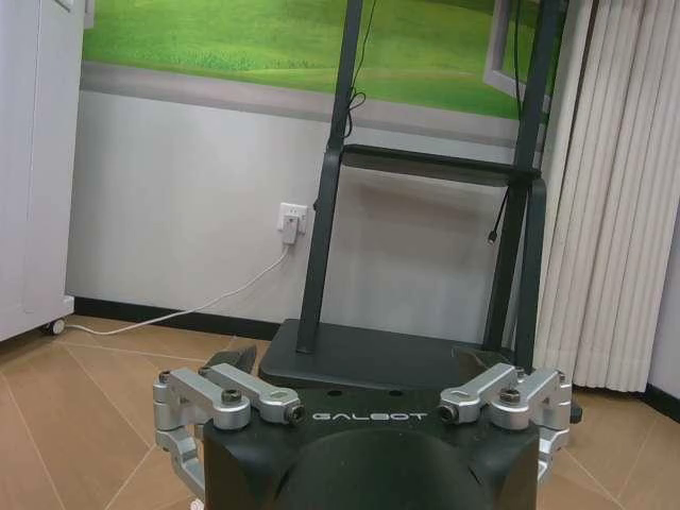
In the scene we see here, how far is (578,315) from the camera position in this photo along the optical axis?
3.831ft

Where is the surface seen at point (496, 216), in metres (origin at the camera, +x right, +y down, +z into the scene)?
(0.502, -0.135, 1.286)

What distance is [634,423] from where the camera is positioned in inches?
41.30

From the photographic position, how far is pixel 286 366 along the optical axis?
0.905 metres

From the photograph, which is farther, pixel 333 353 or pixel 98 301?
pixel 98 301

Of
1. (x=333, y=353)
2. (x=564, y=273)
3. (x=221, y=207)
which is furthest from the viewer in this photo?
(x=221, y=207)

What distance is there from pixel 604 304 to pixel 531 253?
0.357 meters

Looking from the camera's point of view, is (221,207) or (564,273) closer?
(564,273)

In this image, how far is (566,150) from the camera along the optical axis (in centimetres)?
113.9

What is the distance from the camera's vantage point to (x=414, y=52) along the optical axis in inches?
48.44

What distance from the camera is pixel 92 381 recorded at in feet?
2.927

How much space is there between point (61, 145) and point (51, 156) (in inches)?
1.71

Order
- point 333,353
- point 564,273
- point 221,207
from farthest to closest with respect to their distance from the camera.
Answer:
point 221,207 → point 564,273 → point 333,353

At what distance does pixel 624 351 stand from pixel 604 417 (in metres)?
0.223

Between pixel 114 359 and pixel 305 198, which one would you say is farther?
pixel 305 198

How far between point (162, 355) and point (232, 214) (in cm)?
45.7

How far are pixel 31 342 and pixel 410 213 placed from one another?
1.090m

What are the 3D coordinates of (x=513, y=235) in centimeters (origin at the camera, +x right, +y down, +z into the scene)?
(49.7, -6.8, 115.1)

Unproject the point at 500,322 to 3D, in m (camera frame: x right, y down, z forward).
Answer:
(0.467, 0.177, 1.167)

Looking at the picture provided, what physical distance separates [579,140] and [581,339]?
1.826ft

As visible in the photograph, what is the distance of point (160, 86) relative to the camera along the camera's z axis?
4.048ft

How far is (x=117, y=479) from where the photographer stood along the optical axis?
61.0 cm

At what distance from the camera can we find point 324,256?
3.300ft
